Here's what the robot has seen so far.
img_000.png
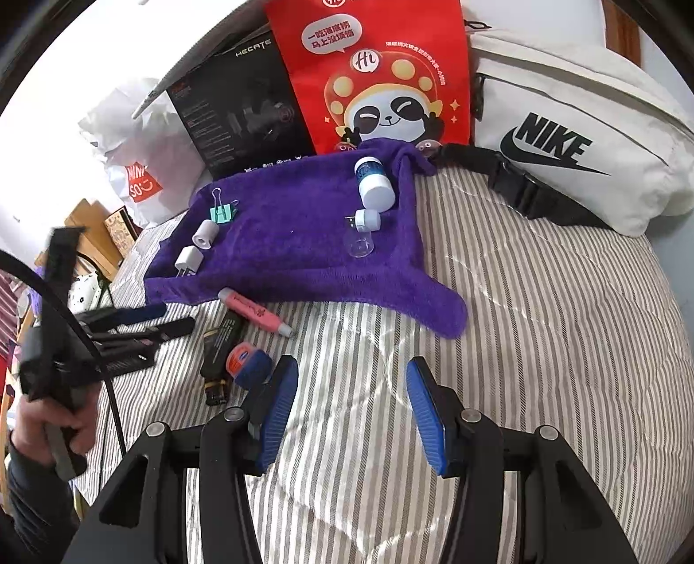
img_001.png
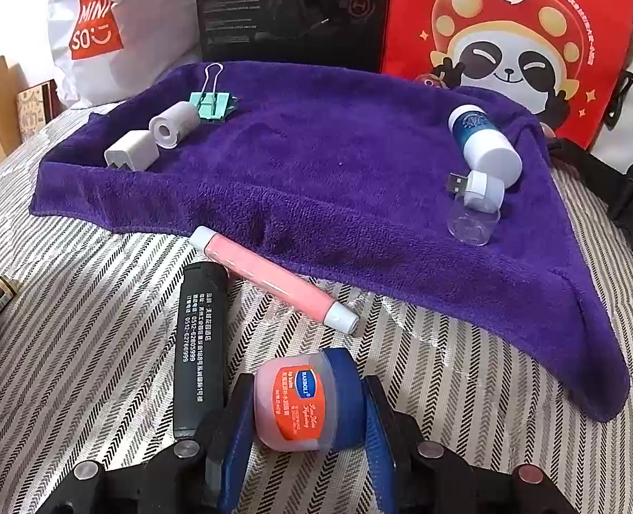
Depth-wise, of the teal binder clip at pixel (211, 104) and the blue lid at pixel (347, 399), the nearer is the blue lid.
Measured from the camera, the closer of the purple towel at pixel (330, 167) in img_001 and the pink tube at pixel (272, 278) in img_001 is the pink tube.
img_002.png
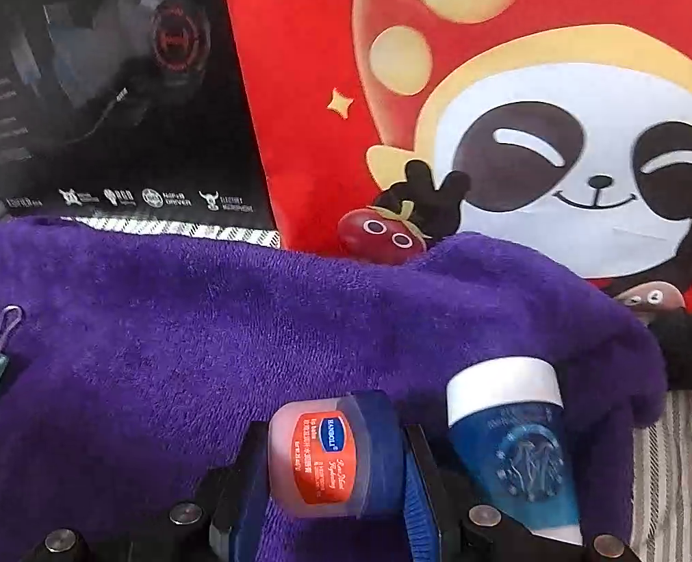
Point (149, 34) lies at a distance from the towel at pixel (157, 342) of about 0.120 meters.
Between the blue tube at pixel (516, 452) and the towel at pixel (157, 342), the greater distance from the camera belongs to the towel.
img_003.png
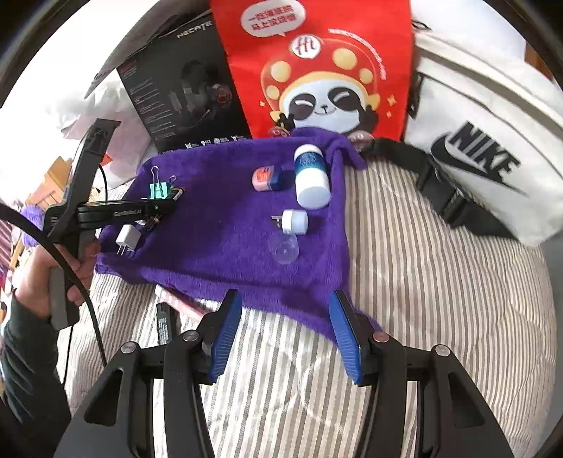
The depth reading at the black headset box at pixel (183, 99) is 0.263 meters.
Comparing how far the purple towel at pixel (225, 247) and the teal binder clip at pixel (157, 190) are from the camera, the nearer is the purple towel.
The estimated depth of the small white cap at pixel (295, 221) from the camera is 0.202 meters.
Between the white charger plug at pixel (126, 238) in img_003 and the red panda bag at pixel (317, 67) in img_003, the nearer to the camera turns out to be the red panda bag.
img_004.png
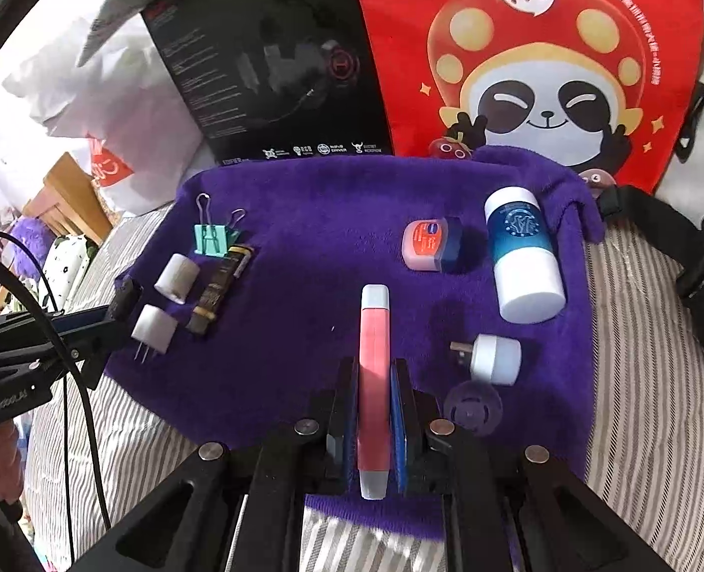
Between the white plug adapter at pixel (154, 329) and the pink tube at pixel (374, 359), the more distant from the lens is the white plug adapter.
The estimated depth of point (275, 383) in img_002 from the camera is 0.142 meters.
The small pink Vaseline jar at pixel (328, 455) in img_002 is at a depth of 0.103 meters.
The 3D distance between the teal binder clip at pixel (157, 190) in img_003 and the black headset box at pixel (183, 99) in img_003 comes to 0.154 meters.
